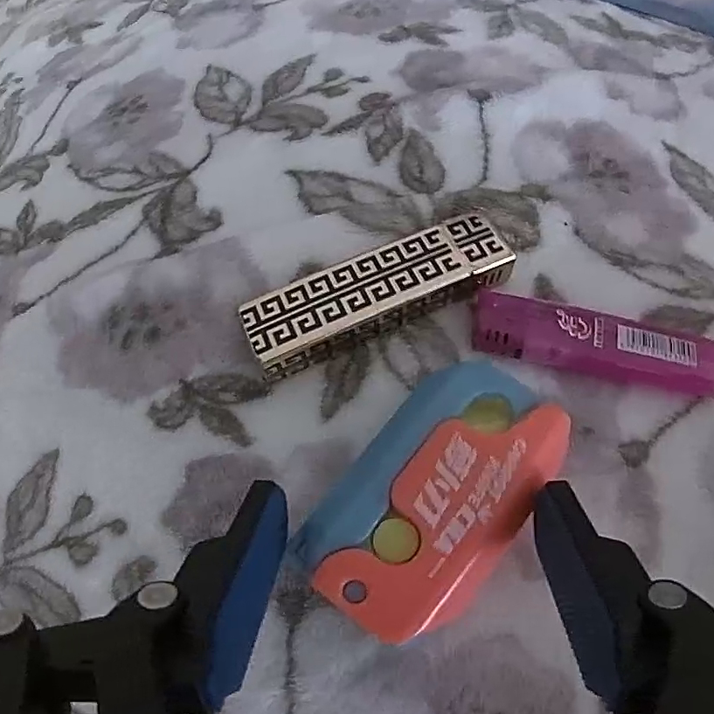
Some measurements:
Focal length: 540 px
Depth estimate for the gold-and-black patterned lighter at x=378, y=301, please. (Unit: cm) approximately 14.7 cm
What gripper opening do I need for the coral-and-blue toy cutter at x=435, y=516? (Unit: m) approximately 0.042 m
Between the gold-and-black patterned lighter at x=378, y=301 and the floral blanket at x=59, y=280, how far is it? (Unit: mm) approximately 121 mm
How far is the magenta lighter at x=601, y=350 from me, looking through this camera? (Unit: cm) approximately 14.6 cm
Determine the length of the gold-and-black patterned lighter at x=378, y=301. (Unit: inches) approximately 3.1 in
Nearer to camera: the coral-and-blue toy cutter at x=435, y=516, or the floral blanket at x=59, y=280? the coral-and-blue toy cutter
